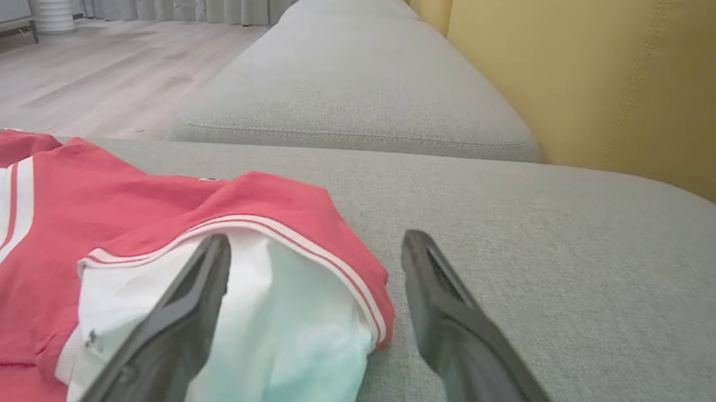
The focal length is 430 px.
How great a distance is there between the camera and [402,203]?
0.34m

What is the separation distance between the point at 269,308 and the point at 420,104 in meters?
0.54

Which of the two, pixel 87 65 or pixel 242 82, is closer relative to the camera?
pixel 242 82

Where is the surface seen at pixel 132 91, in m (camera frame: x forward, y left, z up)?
(1.774, 0.974, 0.477)

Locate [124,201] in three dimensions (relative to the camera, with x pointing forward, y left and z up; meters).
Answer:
(0.255, 0.146, 0.000)

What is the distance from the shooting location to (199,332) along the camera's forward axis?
8.2 cm

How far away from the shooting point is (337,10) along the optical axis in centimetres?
158.3

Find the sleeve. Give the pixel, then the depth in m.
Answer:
[274, 351], 0.163 m

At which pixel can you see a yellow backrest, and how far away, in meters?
(625, 36), 0.540 meters

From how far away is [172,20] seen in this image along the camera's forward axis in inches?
137.91

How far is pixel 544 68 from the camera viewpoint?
2.360 feet

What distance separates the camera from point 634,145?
565 mm

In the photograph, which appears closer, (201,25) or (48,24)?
(48,24)

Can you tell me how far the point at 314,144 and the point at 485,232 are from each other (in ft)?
1.10

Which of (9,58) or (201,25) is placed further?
(201,25)

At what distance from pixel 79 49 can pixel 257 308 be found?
298.2 centimetres

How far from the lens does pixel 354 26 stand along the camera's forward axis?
122.5 cm

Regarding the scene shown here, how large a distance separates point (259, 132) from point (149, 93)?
4.748ft

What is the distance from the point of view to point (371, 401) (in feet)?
0.62
